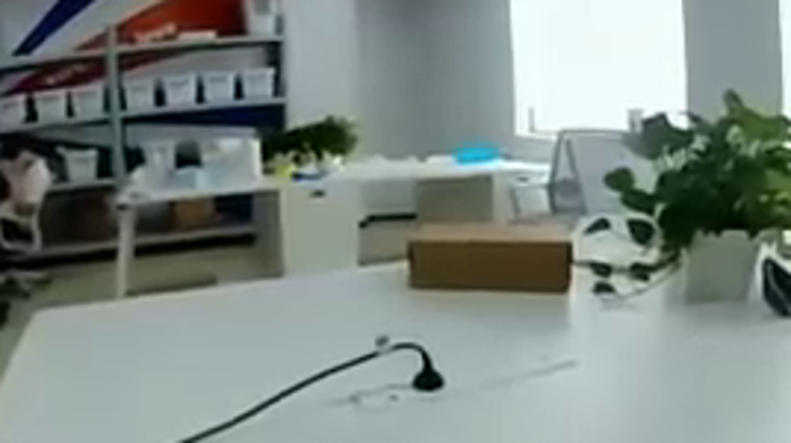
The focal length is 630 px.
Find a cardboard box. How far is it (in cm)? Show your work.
Location: (450, 255)
Opposite edges: (408, 258), (571, 258)
Apparent span = 571 - 408 = 163 px
Actual span ≈ 29.7 cm
Distance from the camera = focal length × actual span / apparent span = 630 × 29.7 / 163 = 114.8 cm
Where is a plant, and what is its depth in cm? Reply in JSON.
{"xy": [733, 172], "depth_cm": 95.3}
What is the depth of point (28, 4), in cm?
529.2
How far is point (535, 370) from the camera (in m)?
0.774
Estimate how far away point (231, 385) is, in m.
0.778
